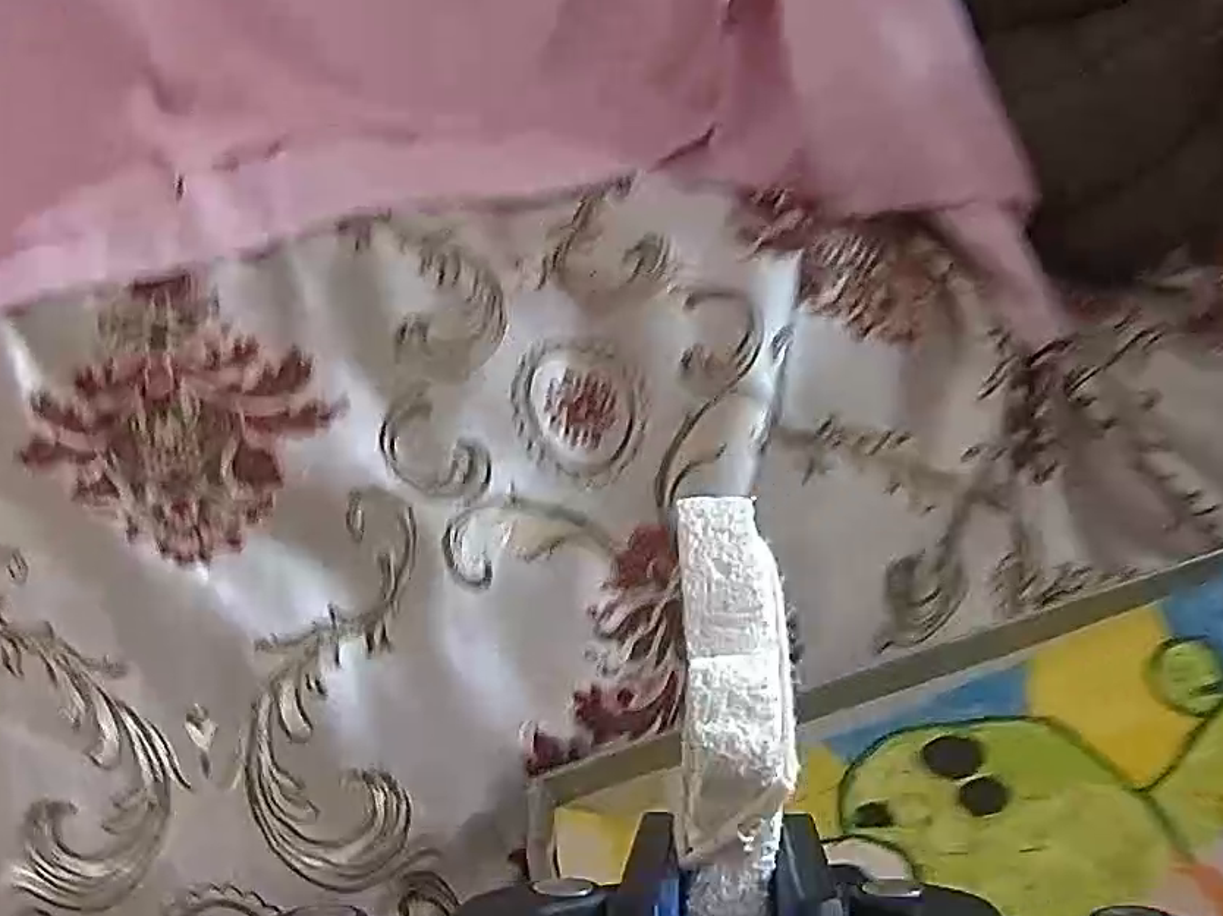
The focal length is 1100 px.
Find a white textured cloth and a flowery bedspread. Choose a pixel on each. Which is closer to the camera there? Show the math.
White textured cloth: pixel (733, 617), depth ≈ 12.3 cm
Flowery bedspread: pixel (220, 597), depth ≈ 40.5 cm
Comparison: 12.3 < 40.5
Closer: white textured cloth
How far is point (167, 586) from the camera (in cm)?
40.2
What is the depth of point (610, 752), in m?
0.394
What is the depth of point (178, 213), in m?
0.516
